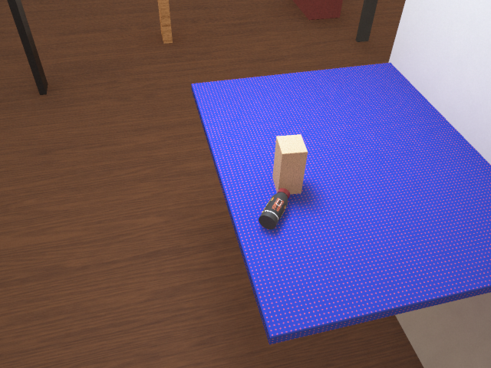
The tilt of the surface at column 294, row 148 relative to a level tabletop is 0°.
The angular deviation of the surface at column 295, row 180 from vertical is 0°.
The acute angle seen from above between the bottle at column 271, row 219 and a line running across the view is 65°.
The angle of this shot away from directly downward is 46°.
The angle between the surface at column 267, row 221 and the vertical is 0°.
